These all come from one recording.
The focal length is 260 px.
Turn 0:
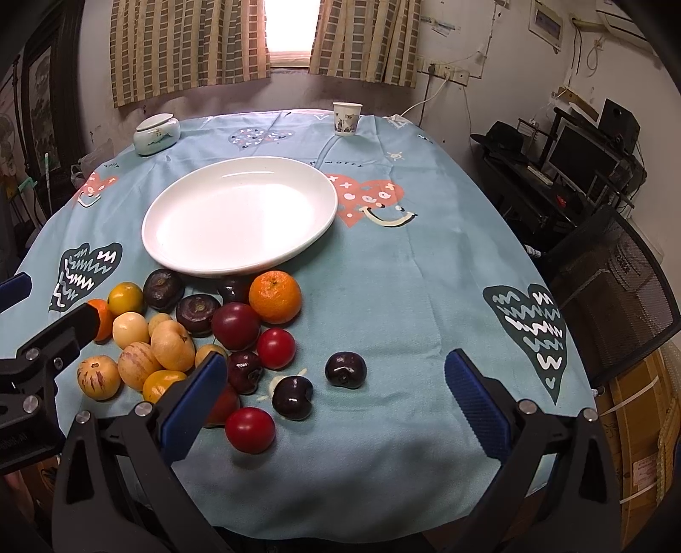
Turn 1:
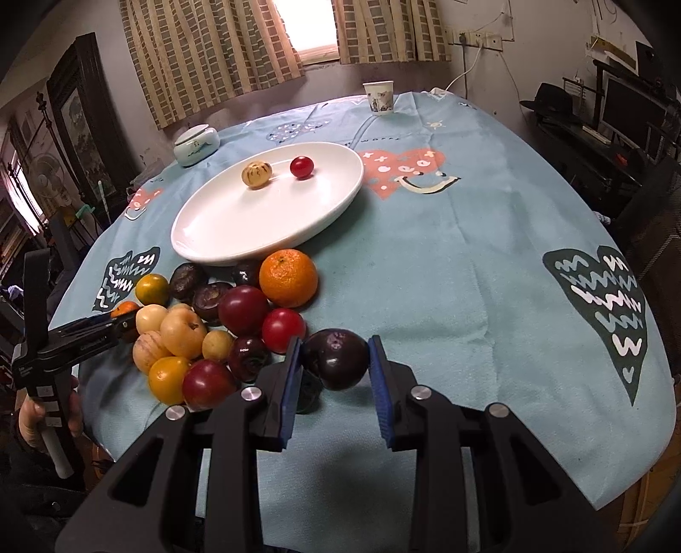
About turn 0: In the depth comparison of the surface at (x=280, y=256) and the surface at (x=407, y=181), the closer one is the surface at (x=280, y=256).
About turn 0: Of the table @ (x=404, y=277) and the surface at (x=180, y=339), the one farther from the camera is the table @ (x=404, y=277).
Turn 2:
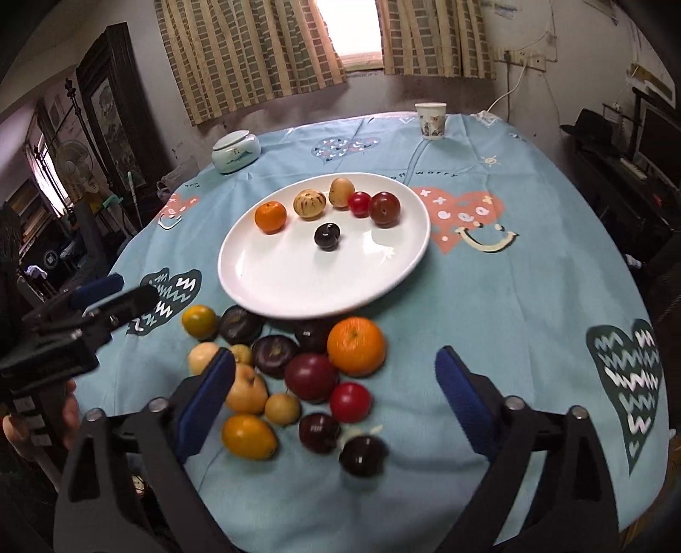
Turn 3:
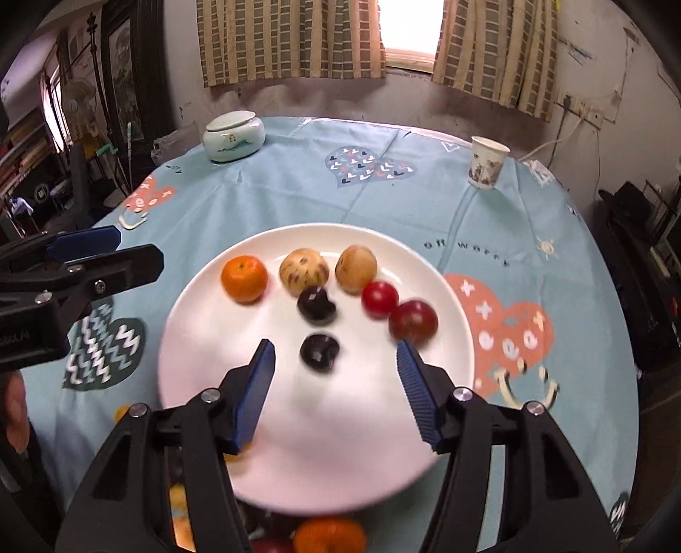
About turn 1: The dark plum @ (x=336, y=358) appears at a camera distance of 108 mm.
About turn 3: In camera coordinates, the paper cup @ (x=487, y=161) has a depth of 355 mm.
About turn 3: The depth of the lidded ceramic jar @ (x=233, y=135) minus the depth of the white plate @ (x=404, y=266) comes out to 183 mm.
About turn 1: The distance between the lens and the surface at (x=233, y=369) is 163 mm.
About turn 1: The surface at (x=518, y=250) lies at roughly 193 mm from the camera.
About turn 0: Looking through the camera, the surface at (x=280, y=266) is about 277 mm away.
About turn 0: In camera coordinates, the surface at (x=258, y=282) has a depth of 216 mm.
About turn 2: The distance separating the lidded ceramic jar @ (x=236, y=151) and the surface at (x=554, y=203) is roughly 676 mm.
